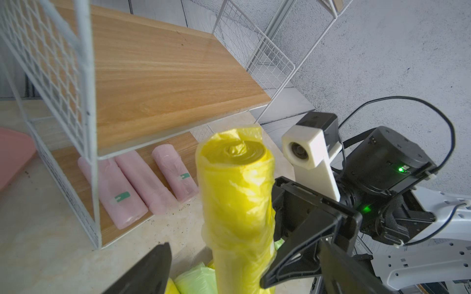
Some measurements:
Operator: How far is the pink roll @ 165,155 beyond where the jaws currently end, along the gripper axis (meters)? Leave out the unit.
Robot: 0.262
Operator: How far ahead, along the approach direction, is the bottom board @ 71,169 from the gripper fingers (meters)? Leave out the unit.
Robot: 0.188
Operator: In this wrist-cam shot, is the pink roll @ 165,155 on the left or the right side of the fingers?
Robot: left
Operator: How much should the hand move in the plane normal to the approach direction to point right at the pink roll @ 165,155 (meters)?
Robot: 0.166 to the left, 0.076 down
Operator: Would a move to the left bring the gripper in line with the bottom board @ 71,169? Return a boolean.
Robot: True
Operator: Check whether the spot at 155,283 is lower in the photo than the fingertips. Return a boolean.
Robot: True
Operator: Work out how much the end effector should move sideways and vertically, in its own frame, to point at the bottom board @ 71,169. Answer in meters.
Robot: 0.301 to the left, 0.064 down
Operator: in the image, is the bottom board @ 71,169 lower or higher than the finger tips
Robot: Higher
